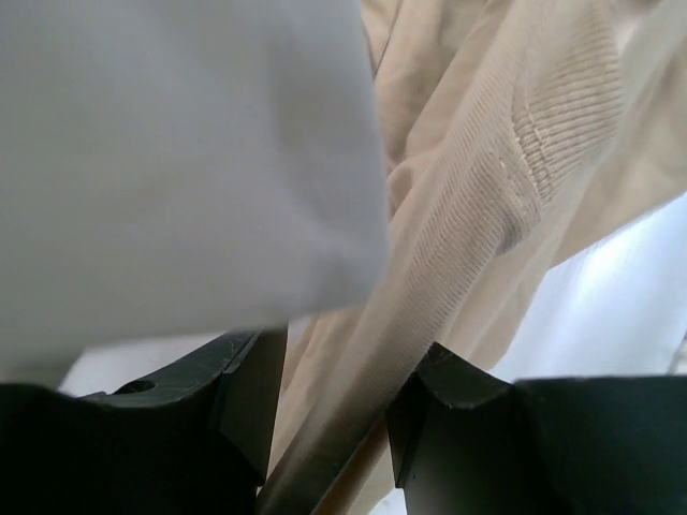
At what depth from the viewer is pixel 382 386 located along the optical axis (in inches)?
3.45

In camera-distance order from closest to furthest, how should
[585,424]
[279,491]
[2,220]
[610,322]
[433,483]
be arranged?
[585,424] < [433,483] < [279,491] < [610,322] < [2,220]

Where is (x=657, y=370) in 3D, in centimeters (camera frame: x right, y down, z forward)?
(18.6, 6.4, 24.8)

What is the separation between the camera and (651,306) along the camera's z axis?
24.9cm

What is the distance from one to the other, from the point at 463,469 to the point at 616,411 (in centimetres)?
2.8

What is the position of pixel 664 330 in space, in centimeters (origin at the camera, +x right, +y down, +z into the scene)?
(18.9, 4.0, 24.7)

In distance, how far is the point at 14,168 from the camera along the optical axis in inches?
11.37

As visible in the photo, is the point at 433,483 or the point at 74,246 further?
the point at 74,246

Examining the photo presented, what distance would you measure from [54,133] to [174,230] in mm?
109

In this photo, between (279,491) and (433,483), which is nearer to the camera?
(433,483)

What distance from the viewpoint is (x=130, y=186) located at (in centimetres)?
29.9

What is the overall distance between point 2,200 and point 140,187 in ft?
0.29

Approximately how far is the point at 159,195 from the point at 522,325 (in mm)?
265

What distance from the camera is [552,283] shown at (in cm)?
26.1

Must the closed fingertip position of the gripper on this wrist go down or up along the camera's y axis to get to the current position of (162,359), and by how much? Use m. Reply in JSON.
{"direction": "down", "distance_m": 0.056}

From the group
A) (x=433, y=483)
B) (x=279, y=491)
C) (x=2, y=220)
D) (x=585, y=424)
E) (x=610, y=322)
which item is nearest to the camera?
(x=585, y=424)

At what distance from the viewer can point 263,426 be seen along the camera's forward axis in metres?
0.11

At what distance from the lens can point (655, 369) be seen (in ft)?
0.81

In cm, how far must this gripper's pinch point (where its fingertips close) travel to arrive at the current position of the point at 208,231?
19.1

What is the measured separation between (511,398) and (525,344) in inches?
9.86

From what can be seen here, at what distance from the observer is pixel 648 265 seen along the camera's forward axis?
24.9 cm

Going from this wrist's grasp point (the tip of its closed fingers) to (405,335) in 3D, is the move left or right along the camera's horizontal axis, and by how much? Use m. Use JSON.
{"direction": "right", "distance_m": 0.018}

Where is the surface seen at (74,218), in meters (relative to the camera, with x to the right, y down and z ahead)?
(-0.191, -0.032, 0.292)

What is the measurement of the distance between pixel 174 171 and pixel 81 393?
0.18 meters

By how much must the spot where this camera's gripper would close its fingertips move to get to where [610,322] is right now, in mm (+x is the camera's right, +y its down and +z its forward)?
(167, 20, 104)

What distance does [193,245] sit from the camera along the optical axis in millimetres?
308
